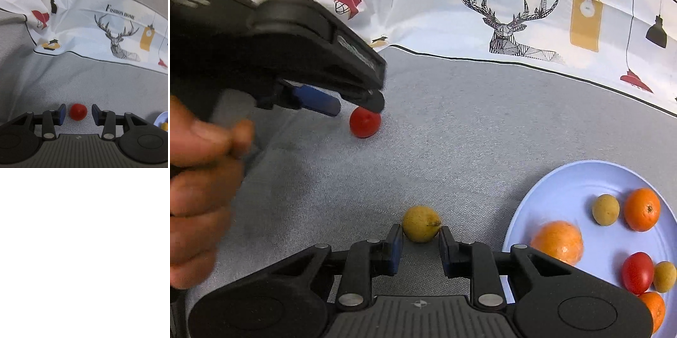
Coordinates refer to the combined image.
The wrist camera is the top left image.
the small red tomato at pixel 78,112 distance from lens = 0.17 m
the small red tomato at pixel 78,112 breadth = 0.03 m
